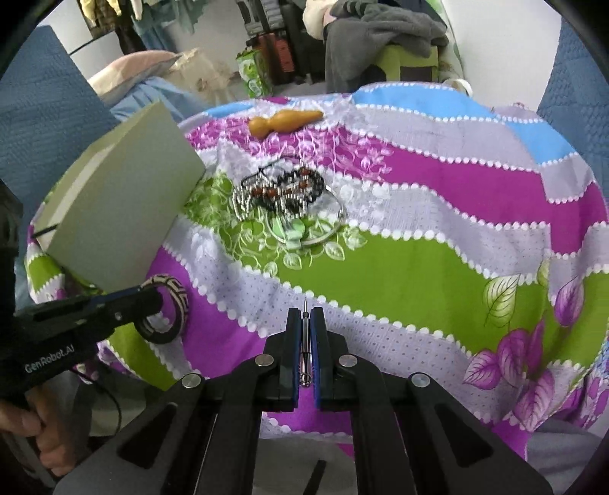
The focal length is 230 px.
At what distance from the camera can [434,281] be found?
0.446ft

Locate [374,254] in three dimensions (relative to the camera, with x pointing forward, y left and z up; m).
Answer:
(0.162, -0.051, 0.000)

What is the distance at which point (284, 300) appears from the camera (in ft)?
0.518

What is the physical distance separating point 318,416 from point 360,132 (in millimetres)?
255

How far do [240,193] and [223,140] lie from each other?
0.090 metres

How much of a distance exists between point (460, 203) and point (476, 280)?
71 mm

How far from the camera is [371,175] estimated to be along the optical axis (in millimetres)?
198

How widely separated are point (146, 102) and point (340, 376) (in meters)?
0.652

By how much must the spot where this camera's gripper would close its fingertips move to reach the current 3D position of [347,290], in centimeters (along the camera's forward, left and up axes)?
(2.4, -2.9, 1.2)

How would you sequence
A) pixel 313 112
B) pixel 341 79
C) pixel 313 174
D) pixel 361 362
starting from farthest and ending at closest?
pixel 341 79 → pixel 313 112 → pixel 313 174 → pixel 361 362

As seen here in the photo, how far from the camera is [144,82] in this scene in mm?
363

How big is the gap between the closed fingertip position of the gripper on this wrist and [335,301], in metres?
0.031

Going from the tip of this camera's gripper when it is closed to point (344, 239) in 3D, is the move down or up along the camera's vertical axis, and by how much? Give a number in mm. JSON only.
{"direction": "up", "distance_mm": 47}

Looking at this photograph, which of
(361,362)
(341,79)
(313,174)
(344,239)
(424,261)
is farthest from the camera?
(341,79)

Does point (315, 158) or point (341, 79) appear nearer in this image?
point (315, 158)

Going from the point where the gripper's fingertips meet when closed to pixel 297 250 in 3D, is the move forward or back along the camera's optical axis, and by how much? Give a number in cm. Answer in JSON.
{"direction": "forward", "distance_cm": 4.7}

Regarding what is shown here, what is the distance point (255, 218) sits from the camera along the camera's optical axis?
7.72 inches

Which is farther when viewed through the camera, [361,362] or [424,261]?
[424,261]

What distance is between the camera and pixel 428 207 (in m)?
0.161

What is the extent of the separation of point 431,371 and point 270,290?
119 millimetres

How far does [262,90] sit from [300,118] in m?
1.260

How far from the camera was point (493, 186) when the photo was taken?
15.4 centimetres

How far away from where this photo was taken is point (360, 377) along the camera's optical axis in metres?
0.071

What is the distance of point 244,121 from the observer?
0.270 metres

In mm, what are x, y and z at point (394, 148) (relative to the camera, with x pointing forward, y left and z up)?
(206, -92, 106)

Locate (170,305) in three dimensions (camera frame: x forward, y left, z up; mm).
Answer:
(159, 103, -40)

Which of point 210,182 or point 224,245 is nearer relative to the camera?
point 224,245
